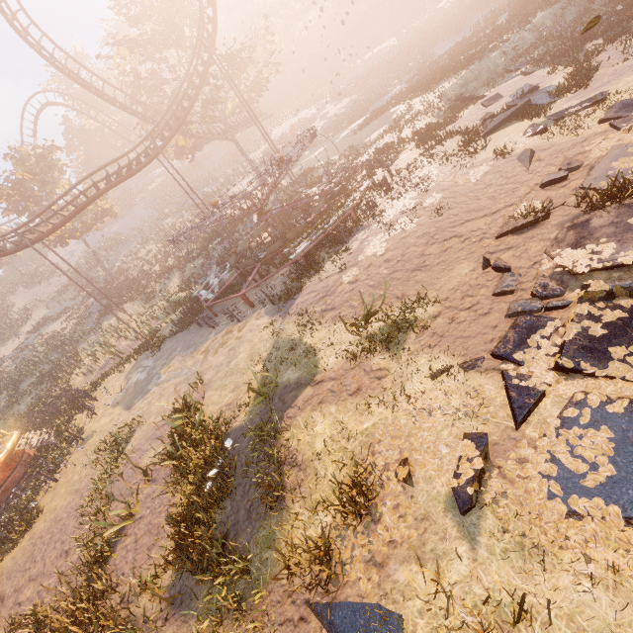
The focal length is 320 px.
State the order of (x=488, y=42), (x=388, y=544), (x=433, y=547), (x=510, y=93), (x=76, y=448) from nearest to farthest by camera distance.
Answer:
(x=433, y=547) → (x=388, y=544) → (x=76, y=448) → (x=510, y=93) → (x=488, y=42)

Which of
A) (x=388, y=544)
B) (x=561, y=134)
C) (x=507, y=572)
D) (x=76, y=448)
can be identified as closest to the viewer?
(x=507, y=572)

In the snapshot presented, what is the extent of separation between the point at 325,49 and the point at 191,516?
3835 inches

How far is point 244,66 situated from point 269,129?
106 ft

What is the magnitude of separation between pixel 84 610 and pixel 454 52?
1638 inches

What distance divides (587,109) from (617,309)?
373 inches

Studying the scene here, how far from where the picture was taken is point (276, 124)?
201 ft

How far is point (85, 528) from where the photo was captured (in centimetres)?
903

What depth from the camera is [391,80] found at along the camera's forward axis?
4325 cm

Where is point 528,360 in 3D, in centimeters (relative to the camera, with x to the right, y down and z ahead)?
(360, 75, 536)

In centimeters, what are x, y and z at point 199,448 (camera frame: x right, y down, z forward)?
(-322, 362, 869)

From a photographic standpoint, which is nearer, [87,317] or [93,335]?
[93,335]

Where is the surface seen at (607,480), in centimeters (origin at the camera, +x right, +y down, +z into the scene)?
(347, 195, 378)

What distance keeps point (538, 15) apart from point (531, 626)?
104ft

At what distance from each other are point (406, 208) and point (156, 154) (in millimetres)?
20374

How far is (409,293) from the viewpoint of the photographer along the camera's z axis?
8.73 metres

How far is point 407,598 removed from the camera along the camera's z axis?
12.6ft

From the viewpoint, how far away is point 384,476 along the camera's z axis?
5109mm

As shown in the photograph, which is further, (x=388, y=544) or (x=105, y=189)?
(x=105, y=189)

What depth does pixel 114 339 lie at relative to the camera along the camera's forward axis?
987 inches

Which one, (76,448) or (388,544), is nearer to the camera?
(388,544)

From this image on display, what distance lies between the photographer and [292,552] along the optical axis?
4.80 m

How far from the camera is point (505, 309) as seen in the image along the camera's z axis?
6.48 meters
